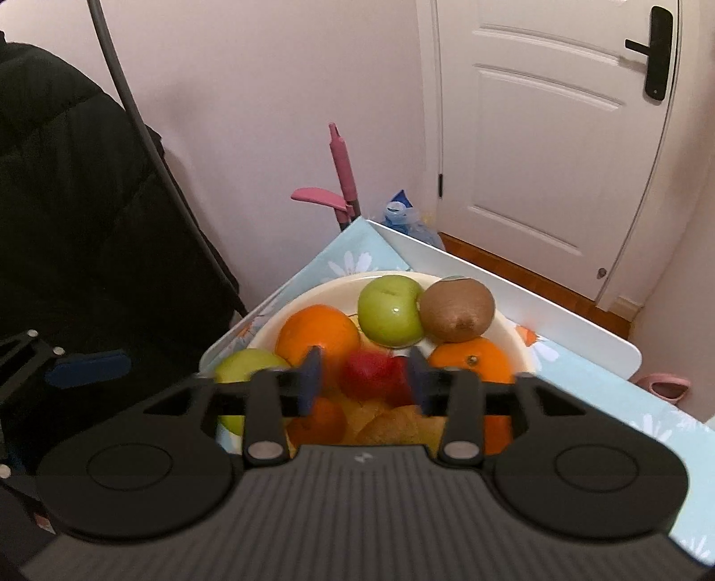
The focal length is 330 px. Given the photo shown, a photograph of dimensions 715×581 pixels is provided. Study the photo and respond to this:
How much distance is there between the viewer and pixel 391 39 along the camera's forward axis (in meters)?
0.829

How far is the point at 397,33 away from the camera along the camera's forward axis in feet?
2.731

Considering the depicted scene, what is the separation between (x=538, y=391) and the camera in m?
0.078

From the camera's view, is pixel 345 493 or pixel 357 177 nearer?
pixel 345 493

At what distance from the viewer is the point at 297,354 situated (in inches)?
8.00

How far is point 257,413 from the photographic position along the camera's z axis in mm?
71

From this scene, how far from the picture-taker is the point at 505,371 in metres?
0.182

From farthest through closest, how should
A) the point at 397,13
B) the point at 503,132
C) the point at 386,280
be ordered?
the point at 503,132, the point at 397,13, the point at 386,280

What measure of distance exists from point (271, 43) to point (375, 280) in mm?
641

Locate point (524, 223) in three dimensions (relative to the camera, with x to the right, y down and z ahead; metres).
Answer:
(0.616, -0.194, 1.145)

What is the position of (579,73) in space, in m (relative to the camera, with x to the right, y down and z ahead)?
(0.620, -0.570, 0.663)

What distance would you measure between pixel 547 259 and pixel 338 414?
48.66 inches

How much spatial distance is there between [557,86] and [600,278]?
71.6 centimetres

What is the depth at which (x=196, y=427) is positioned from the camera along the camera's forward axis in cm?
6.0

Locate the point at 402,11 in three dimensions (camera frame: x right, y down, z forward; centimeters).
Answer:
(12.9, -82.4, 79.9)

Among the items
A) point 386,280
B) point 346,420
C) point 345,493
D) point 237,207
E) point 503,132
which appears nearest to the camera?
point 345,493

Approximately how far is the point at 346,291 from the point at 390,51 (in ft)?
2.995

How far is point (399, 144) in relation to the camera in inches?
43.04

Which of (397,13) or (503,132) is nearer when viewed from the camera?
(397,13)

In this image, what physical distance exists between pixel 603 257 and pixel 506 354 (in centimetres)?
108.8

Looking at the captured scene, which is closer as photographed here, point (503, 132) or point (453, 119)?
point (503, 132)

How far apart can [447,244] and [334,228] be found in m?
0.623

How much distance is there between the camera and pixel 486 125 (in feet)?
3.282
